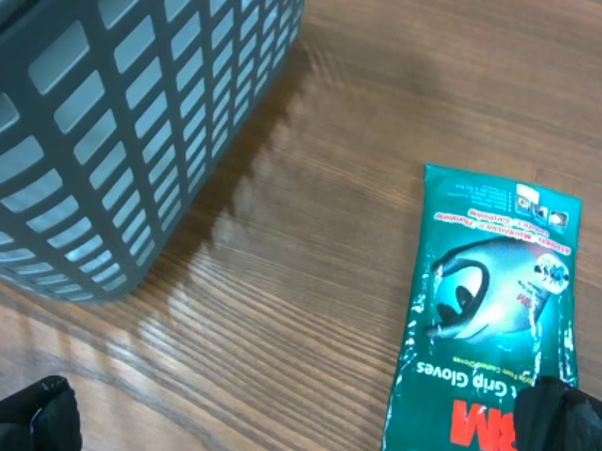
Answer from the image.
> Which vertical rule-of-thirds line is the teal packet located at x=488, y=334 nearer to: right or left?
right
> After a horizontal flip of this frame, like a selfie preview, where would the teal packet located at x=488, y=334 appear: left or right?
left
